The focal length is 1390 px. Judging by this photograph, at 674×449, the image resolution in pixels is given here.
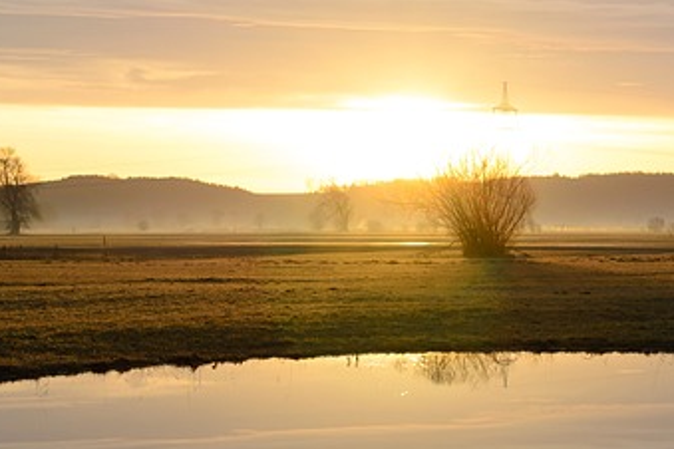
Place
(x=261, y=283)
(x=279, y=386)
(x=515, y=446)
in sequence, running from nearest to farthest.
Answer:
(x=515, y=446) < (x=279, y=386) < (x=261, y=283)

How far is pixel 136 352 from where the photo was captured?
36221mm

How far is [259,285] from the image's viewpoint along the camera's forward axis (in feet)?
188

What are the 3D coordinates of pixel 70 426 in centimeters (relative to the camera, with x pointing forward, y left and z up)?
(2538, 480, -364)

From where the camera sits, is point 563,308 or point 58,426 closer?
point 58,426

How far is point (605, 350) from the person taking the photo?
121 ft

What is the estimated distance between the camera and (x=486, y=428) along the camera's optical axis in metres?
24.8

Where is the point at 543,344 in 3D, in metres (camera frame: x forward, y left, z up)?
(37.80, -5.65, -3.29)

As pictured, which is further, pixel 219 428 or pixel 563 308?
pixel 563 308

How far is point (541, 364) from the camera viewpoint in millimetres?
34229

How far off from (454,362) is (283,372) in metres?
4.53

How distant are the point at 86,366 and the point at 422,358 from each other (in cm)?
848

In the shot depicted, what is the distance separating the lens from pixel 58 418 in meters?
26.3

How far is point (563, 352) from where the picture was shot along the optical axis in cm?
3672

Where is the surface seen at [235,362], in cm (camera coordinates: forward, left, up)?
(3526, 255, -348)

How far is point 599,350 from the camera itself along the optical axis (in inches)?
1455

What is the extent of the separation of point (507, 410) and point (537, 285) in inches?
1206

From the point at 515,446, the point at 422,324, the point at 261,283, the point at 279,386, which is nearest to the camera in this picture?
the point at 515,446

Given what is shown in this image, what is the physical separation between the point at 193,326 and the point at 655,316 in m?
14.4

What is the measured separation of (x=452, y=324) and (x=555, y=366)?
26.3 ft

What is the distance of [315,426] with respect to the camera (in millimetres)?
25327

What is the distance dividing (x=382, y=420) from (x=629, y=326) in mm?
16691

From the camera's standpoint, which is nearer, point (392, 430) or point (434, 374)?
point (392, 430)
